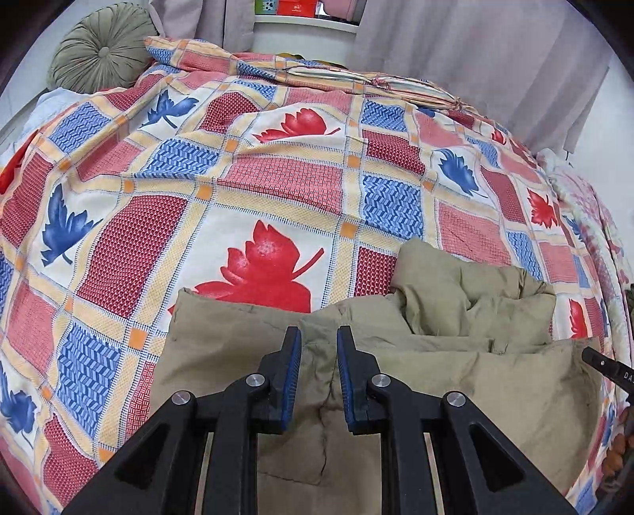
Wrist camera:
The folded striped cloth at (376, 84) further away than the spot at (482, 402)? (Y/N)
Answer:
Y.
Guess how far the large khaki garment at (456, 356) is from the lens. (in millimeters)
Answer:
Approx. 156mm.
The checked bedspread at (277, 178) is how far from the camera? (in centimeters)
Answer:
Approx. 29.0cm.
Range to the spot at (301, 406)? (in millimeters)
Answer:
Approx. 139mm.
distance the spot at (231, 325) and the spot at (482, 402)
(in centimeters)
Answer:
Approx. 18.2cm.
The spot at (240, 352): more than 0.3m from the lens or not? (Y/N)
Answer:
N.
